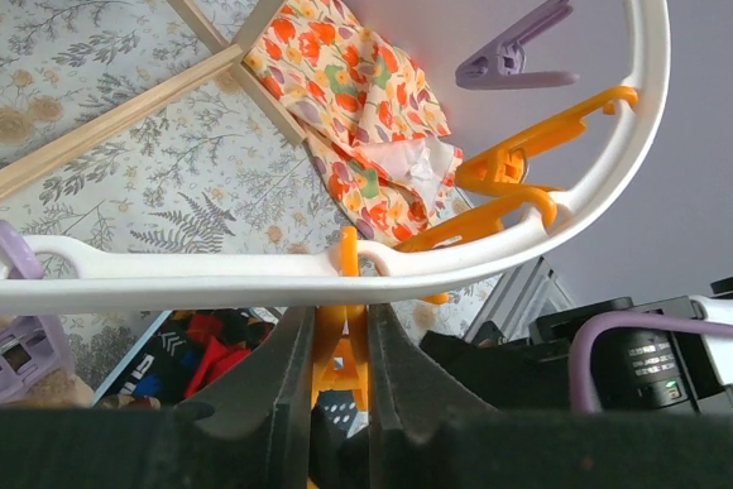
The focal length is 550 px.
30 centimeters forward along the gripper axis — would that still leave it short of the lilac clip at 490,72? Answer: Nope.
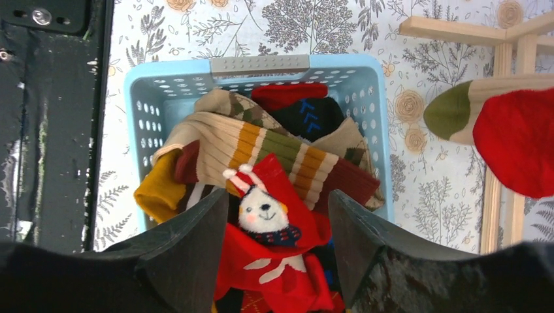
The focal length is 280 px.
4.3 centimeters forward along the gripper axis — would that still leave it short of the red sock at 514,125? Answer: Yep.
